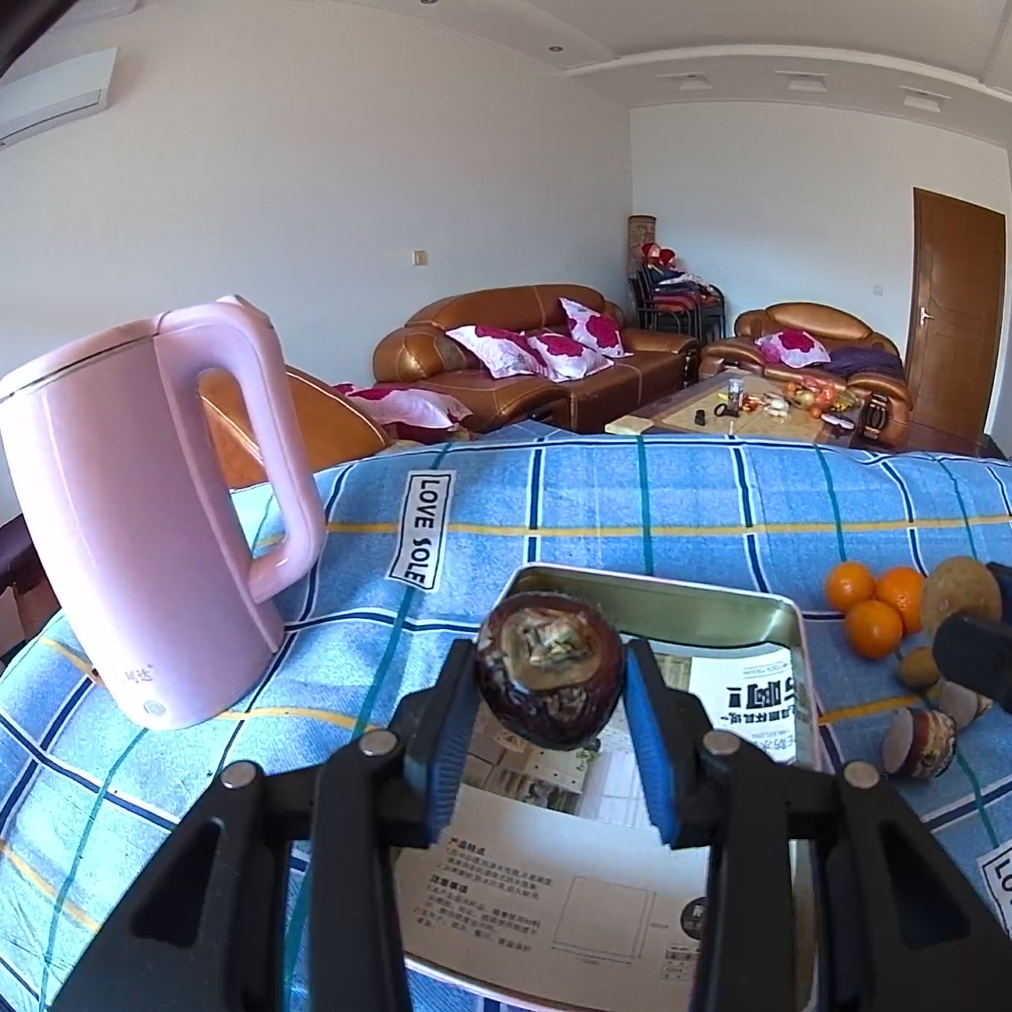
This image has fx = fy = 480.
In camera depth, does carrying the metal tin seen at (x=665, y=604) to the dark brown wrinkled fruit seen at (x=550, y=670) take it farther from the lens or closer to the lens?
closer

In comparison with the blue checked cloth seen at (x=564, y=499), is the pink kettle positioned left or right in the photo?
left

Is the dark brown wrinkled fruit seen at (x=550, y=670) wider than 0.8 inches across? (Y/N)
Y

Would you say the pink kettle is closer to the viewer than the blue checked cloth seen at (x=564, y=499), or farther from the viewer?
closer

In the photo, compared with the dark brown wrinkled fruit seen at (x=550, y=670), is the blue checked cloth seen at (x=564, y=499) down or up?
up

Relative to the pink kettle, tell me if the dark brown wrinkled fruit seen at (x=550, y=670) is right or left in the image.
right

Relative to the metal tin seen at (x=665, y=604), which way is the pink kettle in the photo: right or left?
left

